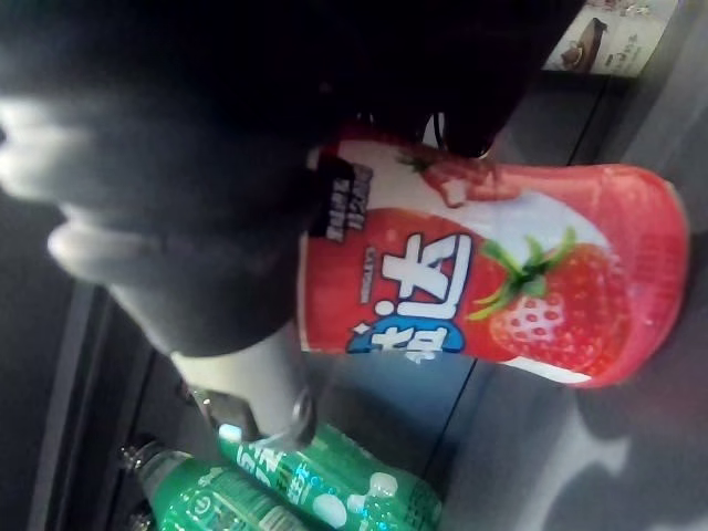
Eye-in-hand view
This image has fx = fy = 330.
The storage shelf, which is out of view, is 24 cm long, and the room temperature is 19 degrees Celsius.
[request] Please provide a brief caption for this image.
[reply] Gripper beside a strawberry-themed container
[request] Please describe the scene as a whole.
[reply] A dark gripper with a pale section extends in from the left, next to a red container printed with strawberries and Chinese characters. Green bottles lie towards the bottom, and a pale, partly visible item with printed markings is at the top right. The surface beneath them is grey, and the image is somewhat blurred.
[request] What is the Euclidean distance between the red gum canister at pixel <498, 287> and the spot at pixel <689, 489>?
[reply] It comes to 5.4 cm.
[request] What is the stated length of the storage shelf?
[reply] 24 cm
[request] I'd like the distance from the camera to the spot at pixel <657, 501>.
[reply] It's 7.1 cm away.
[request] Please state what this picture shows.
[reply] The picture shows a dark and pale mechanical gripper beside a red container with a strawberry design, with green bottles nearby on a grey surface.
